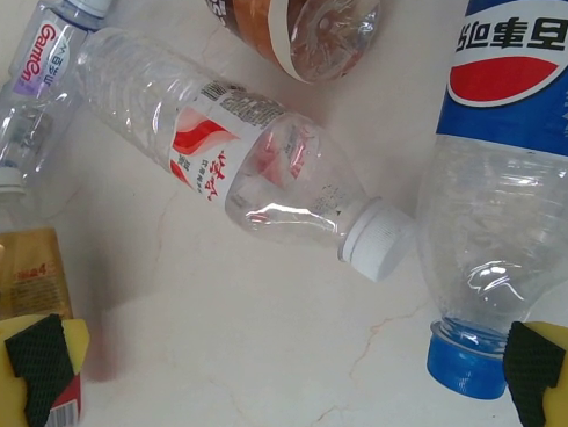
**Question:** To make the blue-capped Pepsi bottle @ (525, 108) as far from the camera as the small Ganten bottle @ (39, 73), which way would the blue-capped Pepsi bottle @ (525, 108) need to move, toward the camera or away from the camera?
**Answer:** away from the camera

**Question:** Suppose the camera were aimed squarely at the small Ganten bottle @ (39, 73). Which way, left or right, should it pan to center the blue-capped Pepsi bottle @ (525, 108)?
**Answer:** right

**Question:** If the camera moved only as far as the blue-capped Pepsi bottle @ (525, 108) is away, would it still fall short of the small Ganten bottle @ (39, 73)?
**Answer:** yes

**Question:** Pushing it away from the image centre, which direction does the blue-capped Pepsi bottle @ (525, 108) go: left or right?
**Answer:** right

